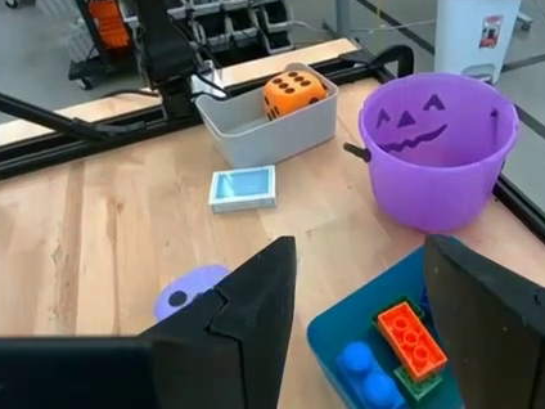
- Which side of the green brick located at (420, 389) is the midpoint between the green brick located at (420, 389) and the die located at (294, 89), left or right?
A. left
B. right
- A
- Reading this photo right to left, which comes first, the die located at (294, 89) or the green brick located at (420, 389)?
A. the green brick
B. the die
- A
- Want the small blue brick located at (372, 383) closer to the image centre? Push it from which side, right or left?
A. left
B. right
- B
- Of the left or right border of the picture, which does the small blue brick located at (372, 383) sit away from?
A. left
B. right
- A
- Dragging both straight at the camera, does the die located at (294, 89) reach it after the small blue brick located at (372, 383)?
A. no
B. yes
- B
